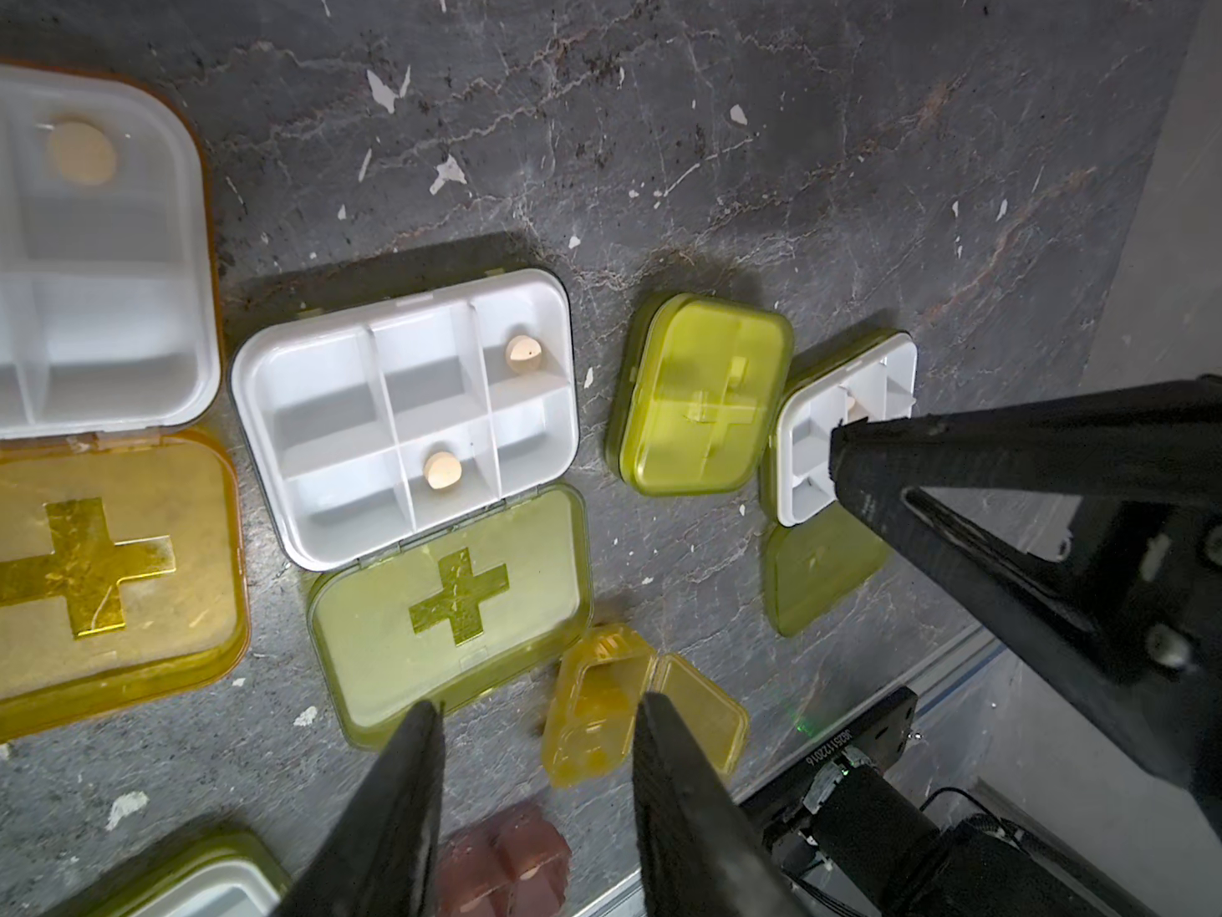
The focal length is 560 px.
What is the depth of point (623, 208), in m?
0.187
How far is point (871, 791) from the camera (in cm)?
37.2
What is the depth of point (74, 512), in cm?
13.3
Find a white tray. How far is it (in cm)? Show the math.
Location: (386, 383)
Endpoints: (255, 459), (573, 379)
Apparent size = √((573 − 255)² + (459 − 379)²) = 328 px
Actual size ≈ 9.1 cm
Depth = focal length × actual size / apparent size = 560 × 9.1 / 328 = 15.5 cm
